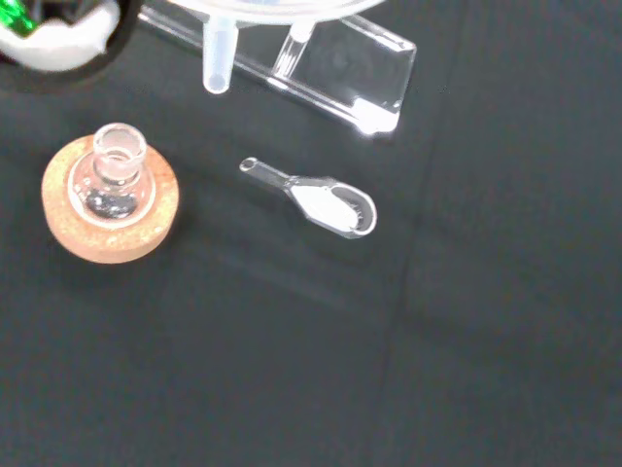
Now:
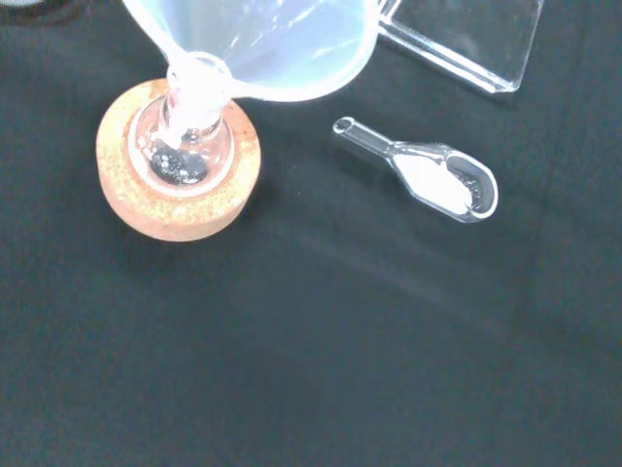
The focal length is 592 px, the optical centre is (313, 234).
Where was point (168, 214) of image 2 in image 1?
[103, 242]
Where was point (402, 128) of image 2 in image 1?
[298, 165]
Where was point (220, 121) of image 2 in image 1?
[140, 170]
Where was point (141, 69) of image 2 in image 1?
[77, 124]
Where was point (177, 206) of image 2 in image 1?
[110, 236]
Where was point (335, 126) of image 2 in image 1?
[241, 166]
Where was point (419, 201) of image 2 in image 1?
[312, 223]
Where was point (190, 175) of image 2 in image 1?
[119, 211]
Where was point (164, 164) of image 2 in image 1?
[98, 203]
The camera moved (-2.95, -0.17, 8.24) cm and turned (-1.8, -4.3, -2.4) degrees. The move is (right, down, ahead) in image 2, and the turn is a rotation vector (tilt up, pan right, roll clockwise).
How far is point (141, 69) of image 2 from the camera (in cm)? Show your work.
Match in image 1: (77, 124)
Lens distortion: small
Corrected for the turn = (77, 124) rotated by (1.8, 4.3, 2.4) degrees = (131, 99)
Disparity in y = 99 − 69 = 30 px
Pixels from centre = 99 − 234 = -135 px
Depth = (focal length × move down − pixels from centre × move ahead) / disparity = (592 × (-0.17) − (-135) × 8.24) / 30 = (-100.64 − (-1112.4)) / 30 = 1011.76 / 30 = 33.7 cm
